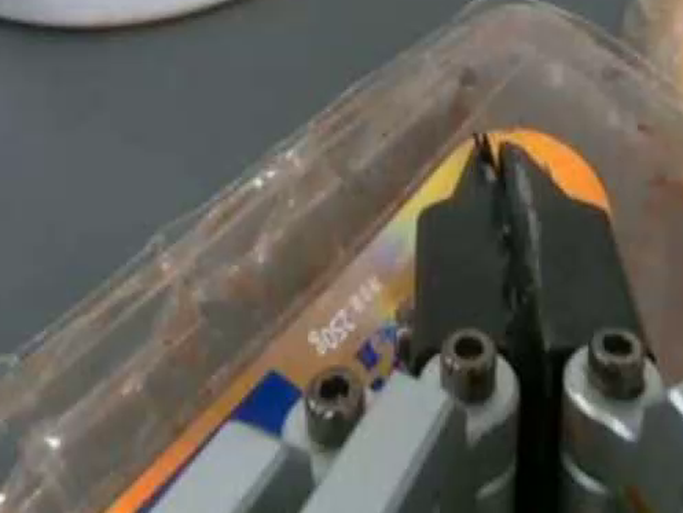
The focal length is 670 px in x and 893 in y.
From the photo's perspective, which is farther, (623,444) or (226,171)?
(226,171)

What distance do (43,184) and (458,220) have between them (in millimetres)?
132

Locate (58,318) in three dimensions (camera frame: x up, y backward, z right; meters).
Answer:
(-0.011, -0.175, -0.067)

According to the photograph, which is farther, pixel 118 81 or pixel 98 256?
pixel 118 81

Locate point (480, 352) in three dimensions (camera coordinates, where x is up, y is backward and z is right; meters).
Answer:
(-0.010, -0.092, 0.019)

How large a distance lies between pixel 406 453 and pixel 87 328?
0.118 m

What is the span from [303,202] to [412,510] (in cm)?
11.7

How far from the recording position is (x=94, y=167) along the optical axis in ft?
0.659

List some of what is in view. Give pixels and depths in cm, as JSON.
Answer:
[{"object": "tray", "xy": [234, 300], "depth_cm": 17.0}]

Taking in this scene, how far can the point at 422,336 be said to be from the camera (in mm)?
96

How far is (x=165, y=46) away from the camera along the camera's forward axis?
227 mm

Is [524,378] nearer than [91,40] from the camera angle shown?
Yes

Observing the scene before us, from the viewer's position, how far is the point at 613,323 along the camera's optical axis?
0.093m

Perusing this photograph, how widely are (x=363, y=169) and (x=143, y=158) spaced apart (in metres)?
0.064

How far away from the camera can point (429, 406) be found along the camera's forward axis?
0.078 metres

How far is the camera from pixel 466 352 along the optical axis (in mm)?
93

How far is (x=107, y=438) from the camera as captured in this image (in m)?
0.154

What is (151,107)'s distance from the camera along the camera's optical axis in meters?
0.212
